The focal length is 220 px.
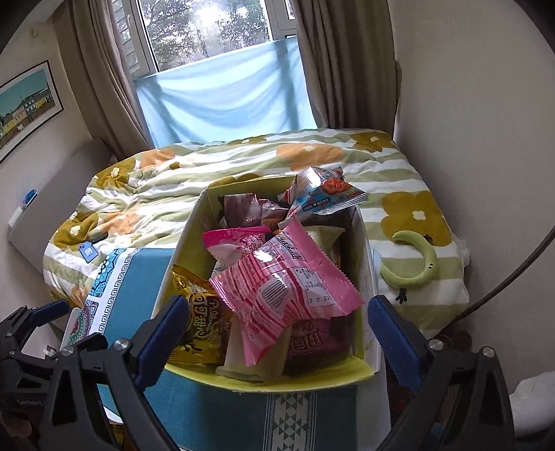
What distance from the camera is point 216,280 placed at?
211 mm

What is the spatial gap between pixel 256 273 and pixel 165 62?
1.615 metres

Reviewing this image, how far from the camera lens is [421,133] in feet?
2.714

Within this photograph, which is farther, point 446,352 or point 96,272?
point 96,272

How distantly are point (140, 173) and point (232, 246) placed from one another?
117.0 cm

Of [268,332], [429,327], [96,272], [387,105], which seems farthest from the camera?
[387,105]

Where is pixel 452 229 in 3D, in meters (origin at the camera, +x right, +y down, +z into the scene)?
(0.679, 0.005, 0.653)

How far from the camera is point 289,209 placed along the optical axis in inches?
12.24

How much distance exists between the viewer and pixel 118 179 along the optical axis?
3.395 ft

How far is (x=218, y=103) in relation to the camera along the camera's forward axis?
4.184 feet

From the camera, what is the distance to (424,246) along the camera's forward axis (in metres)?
0.497

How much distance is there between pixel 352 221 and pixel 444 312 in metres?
0.422

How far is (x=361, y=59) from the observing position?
0.916 metres

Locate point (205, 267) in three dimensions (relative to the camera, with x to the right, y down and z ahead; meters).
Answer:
(-0.110, 0.063, 0.321)

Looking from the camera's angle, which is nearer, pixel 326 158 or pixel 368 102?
pixel 326 158

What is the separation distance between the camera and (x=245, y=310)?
168 mm

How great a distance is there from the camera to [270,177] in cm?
35.6

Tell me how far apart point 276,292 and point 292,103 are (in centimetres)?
140.7

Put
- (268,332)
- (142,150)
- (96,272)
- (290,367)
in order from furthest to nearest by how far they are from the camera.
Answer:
(142,150) > (96,272) > (290,367) > (268,332)

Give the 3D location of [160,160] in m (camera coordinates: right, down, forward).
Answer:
(-0.706, -0.401, 1.160)

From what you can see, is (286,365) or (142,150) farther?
(142,150)

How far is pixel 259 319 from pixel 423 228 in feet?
1.960

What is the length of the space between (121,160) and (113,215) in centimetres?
71.2
